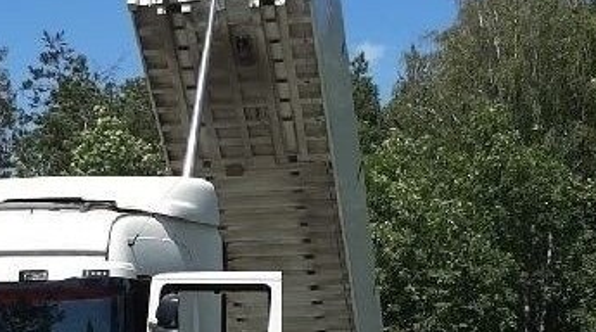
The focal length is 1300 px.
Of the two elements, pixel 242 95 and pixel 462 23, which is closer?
pixel 242 95

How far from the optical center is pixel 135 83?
52.6 metres

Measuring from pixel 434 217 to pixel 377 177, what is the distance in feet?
10.7

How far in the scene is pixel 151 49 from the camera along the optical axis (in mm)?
13403

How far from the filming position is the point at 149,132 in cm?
4757

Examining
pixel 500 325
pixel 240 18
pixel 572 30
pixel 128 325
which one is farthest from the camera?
pixel 572 30

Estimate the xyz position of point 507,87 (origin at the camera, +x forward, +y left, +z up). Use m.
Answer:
(47.35, -7.59, 2.85)

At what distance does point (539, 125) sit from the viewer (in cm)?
4708

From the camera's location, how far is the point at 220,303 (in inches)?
389

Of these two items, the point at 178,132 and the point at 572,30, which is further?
the point at 572,30

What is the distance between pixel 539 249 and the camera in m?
43.1

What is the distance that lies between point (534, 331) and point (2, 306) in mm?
37315

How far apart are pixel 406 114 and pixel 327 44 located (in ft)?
114

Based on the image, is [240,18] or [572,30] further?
[572,30]

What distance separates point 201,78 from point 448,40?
121ft

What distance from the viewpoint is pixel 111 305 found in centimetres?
857

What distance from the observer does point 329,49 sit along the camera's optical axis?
13.6 meters

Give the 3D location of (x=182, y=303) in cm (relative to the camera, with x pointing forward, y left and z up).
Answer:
(910, 82, -97)

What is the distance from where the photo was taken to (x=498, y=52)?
4790 centimetres

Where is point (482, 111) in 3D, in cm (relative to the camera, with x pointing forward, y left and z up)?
(4185, -594, 174)

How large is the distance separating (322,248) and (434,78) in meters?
36.4

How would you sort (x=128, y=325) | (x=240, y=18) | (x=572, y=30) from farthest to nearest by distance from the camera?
(x=572, y=30) → (x=240, y=18) → (x=128, y=325)

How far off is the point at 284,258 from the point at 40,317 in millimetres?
5768
